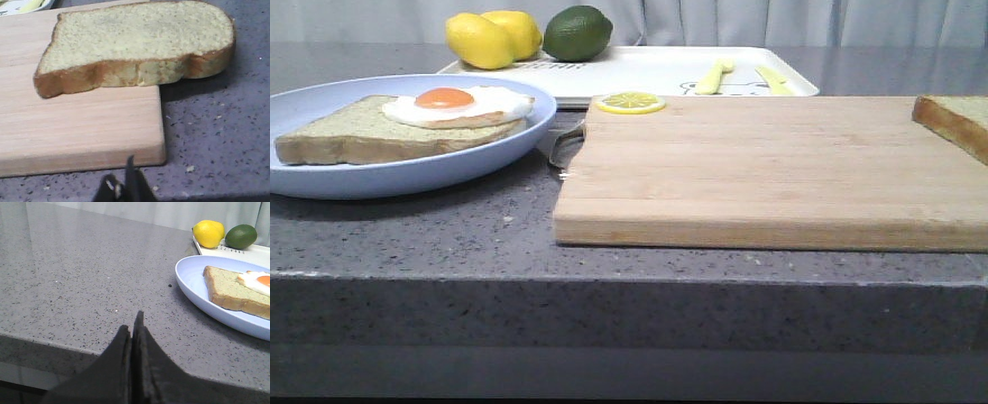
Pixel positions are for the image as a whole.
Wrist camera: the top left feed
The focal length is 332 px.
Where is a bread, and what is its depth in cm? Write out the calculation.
Pixel: (136, 41)
Endpoints: (42, 56), (234, 33)
Size in the image = √((234 - 42)² + (56 - 33)²) = 193 px
Physical size ≈ 13.9 cm
Depth = focal length × physical size / size in the image = 332 × 13.9 / 193 = 23.9 cm
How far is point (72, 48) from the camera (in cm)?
24.9
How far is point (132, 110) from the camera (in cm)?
20.5
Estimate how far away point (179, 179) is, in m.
0.175
